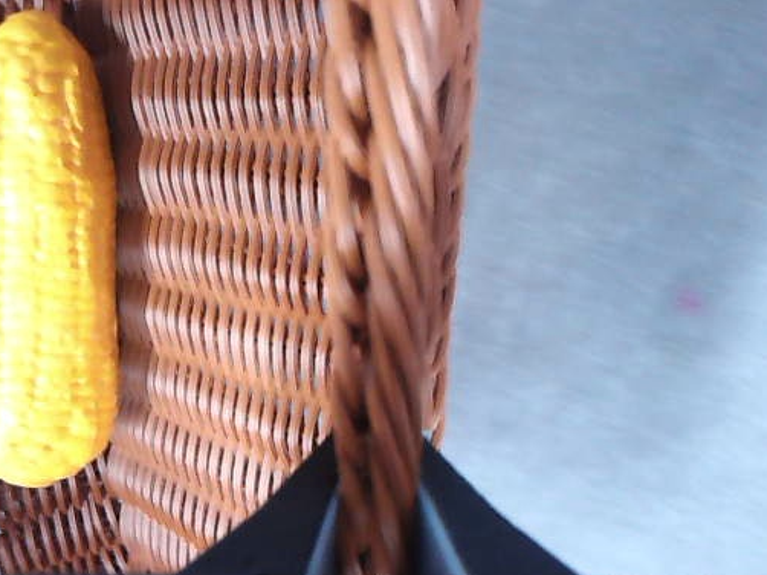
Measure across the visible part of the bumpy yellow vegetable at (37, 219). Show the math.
Physical size ≈ 14.0 cm
Edges: (37, 11), (37, 485)
Size in the image = 485 − 11 = 474 px
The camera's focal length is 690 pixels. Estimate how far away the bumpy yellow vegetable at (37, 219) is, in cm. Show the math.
Depth = focal length × physical size / size in the image = 690 × 14.0 / 474 = 20.4 cm
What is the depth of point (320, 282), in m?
0.17
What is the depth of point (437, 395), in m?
0.15
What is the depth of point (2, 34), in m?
0.20
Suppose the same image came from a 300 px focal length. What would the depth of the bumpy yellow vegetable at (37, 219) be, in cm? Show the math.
Depth = focal length × physical size / size in the image = 300 × 14.0 / 474 = 8.9 cm
